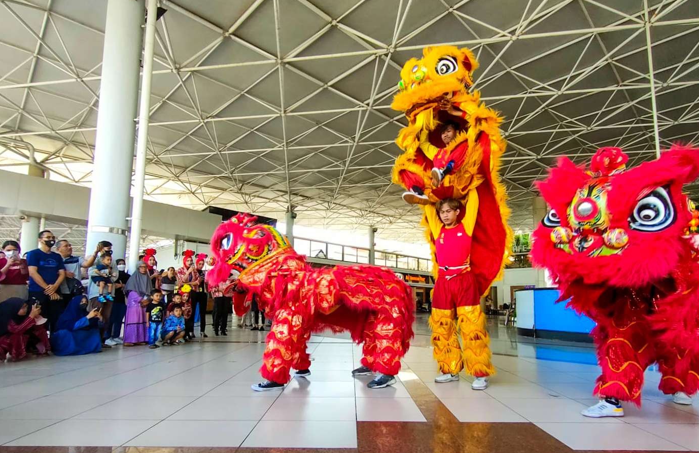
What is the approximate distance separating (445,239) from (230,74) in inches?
364

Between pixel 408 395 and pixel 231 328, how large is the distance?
7.18m

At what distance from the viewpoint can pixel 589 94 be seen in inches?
464

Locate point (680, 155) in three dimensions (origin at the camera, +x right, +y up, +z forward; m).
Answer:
(1.96, 0.42, 2.32)

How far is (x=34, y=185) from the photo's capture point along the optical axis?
13.5 meters

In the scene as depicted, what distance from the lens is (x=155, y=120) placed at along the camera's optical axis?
13166 mm

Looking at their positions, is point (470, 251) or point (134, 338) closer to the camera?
point (470, 251)

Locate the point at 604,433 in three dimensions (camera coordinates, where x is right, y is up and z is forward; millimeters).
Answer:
(1396, -1133, 2155)

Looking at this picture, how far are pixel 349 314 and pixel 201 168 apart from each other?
53.1 ft

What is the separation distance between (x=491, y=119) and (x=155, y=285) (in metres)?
5.49

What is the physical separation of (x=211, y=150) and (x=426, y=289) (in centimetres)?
2126

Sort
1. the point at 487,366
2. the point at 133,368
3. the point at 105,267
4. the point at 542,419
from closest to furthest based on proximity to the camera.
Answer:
the point at 542,419
the point at 487,366
the point at 133,368
the point at 105,267

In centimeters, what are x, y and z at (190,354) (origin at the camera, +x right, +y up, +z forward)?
(-198, -160, 501)

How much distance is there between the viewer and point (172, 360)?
14.7 feet

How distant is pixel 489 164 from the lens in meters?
3.31

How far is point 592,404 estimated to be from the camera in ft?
9.14

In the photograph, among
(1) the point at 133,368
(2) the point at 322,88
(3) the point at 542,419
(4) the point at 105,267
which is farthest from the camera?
(2) the point at 322,88

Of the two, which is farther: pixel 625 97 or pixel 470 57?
pixel 625 97

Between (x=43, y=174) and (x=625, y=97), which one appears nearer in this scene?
(x=625, y=97)

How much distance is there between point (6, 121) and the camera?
12679 millimetres

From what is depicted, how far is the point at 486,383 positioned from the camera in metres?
3.26

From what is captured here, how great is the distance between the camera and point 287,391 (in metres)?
3.04

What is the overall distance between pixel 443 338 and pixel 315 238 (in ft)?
92.5
